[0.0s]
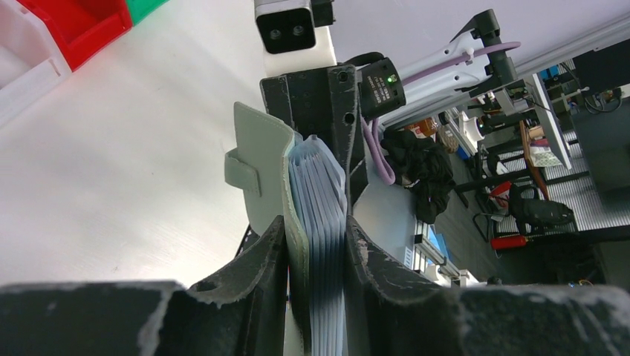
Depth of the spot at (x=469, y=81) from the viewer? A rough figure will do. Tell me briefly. Roughly 39 centimeters from the viewpoint.
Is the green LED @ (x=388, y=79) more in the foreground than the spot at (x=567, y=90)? Yep.
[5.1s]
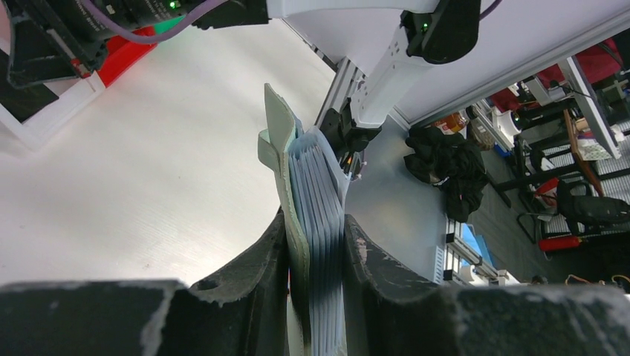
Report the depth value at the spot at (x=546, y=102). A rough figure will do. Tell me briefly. Roughly 96 centimeters from the viewpoint.
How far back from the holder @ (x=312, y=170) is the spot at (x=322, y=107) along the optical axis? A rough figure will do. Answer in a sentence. It's 63 centimeters deeper.
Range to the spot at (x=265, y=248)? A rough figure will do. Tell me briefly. 10 centimeters from the camera.
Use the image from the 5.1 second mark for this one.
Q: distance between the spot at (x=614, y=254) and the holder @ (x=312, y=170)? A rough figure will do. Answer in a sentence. It's about 501 centimeters.
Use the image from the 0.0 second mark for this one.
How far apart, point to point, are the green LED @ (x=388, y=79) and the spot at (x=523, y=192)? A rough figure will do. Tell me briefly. Just about 435 centimeters.
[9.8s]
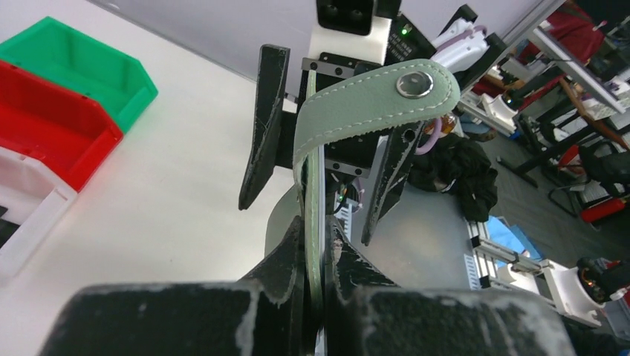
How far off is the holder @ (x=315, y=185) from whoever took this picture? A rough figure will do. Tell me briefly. Roughly 10 centimeters.
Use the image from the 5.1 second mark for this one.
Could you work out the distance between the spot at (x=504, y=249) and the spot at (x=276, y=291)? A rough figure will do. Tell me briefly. Around 368 centimeters.
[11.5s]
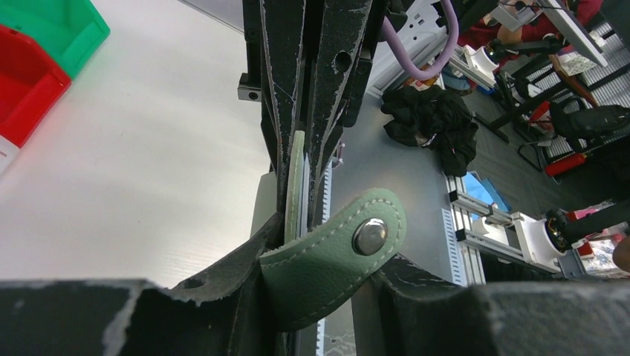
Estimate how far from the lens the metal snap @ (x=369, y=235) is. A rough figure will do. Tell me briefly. Approximately 9 centimeters.
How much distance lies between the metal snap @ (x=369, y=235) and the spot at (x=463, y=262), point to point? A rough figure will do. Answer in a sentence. That's roughly 79 centimeters.
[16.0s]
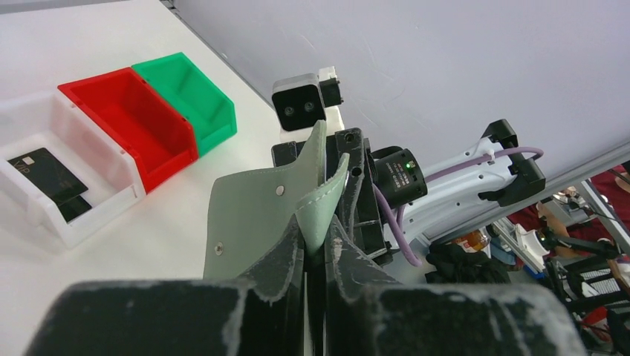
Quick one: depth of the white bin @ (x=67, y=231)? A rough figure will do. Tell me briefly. 39 centimeters.
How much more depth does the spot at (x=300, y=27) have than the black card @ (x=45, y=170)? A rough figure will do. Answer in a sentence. I'd say 34 centimeters.
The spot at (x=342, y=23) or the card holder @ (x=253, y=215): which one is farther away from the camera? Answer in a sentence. The spot at (x=342, y=23) is farther.
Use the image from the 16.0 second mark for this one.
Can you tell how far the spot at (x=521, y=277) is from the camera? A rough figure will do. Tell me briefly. Approximately 358 centimeters.
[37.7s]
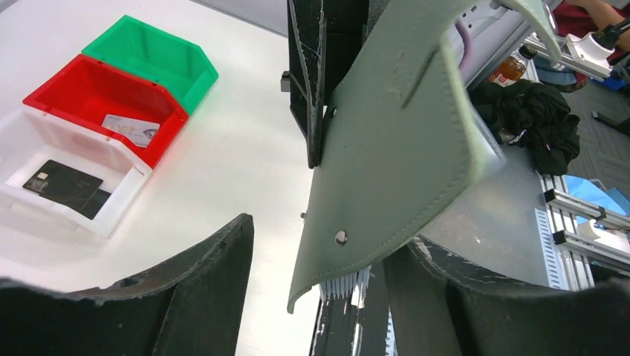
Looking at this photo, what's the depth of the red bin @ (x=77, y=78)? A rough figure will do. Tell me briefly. Approximately 51 centimeters.
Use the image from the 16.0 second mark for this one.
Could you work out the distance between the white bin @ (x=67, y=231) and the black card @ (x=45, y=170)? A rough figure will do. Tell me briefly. Around 12 centimeters.
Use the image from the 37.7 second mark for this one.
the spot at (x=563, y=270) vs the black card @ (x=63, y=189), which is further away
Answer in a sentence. That's the spot at (x=563, y=270).
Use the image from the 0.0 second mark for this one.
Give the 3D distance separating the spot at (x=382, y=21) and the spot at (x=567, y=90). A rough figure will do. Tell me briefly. ~385 centimeters
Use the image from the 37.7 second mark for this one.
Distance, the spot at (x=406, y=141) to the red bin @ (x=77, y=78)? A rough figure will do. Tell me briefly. Close to 61 centimeters.
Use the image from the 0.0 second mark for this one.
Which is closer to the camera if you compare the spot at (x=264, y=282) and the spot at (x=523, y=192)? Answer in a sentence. Pretty sure it's the spot at (x=264, y=282).
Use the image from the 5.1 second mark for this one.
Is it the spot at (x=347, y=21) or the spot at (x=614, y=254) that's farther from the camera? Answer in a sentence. The spot at (x=614, y=254) is the farther one.
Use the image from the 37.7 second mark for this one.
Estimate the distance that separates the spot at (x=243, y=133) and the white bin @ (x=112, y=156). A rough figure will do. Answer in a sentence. It comes to 22 centimeters.
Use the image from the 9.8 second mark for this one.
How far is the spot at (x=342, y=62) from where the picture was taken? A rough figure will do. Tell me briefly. About 25 centimeters from the camera.
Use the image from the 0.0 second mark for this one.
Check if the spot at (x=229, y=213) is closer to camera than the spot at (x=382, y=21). Yep.
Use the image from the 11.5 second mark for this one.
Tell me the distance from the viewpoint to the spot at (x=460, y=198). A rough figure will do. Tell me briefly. Maybe 85 centimeters.
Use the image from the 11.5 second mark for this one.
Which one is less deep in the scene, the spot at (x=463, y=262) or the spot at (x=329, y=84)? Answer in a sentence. The spot at (x=329, y=84) is nearer the lens.
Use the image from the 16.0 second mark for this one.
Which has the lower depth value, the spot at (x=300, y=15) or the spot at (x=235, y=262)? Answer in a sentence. The closer one is the spot at (x=235, y=262).
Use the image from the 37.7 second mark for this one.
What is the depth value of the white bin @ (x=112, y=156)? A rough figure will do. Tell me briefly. 47 centimeters from the camera.
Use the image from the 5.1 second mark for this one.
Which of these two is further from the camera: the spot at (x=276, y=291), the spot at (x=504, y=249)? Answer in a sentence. It's the spot at (x=504, y=249).
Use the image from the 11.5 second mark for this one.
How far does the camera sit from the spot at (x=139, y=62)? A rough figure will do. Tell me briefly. 54 centimeters from the camera.
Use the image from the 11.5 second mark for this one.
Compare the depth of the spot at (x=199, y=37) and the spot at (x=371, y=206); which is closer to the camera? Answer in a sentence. Pretty sure it's the spot at (x=371, y=206).
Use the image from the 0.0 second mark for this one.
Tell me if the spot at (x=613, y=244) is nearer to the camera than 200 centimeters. Nope.
